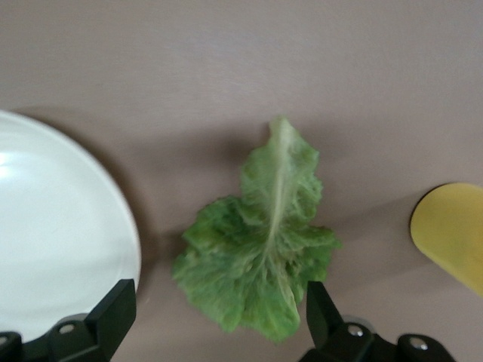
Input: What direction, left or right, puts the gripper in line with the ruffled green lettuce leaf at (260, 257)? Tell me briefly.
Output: Hmm, right.
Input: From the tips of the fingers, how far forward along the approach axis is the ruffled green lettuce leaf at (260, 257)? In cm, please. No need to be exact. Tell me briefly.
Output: Approximately 5 cm.
